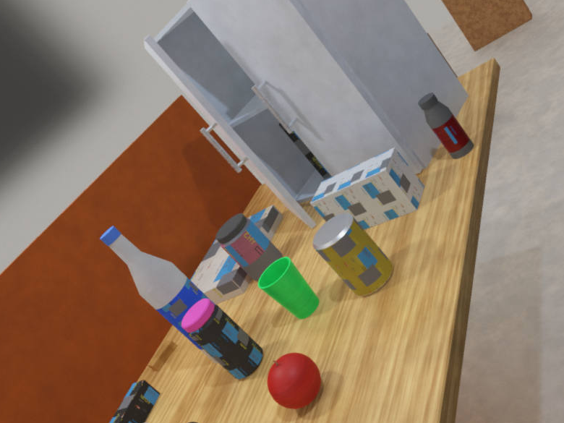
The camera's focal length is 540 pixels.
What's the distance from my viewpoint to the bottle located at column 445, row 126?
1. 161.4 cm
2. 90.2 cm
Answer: 2
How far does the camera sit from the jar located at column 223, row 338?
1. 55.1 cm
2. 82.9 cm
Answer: 2
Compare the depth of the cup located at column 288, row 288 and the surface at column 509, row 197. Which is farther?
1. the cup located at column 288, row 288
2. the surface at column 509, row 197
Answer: 2
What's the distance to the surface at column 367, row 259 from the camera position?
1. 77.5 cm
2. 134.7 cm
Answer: 1
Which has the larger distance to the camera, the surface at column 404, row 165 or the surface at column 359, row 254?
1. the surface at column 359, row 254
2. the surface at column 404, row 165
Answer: 2
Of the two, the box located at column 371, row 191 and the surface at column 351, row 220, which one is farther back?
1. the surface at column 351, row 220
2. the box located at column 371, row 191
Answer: 2
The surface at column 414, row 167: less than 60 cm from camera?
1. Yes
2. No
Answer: 2
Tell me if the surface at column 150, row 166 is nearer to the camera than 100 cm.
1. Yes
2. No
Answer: 2
